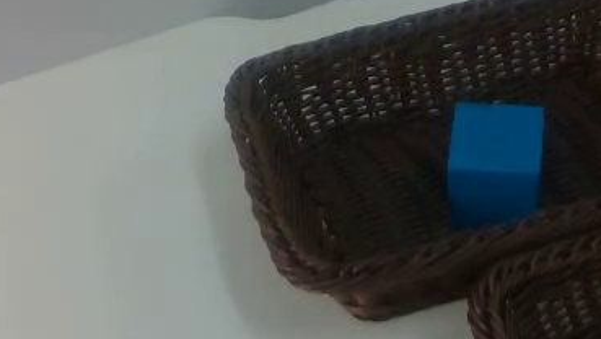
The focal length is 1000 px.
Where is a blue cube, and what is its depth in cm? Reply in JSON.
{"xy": [497, 139], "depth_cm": 53.8}
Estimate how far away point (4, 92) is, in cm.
70.8
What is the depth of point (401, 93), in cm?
62.3
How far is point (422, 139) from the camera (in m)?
0.620
